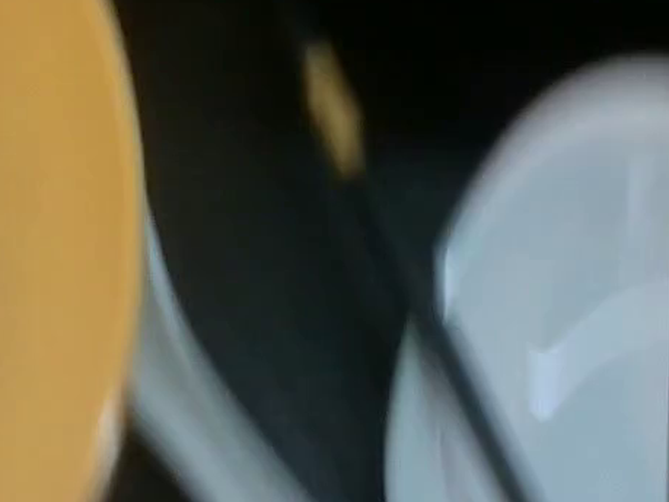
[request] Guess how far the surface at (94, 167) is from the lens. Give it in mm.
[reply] 222 mm
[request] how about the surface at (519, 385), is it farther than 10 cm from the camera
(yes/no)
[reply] yes
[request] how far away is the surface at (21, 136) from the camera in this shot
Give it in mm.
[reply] 241 mm
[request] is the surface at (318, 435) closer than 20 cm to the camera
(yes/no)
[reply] no
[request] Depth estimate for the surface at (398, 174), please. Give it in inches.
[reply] 11.6 in
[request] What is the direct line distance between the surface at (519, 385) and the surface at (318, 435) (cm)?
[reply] 4.2 cm
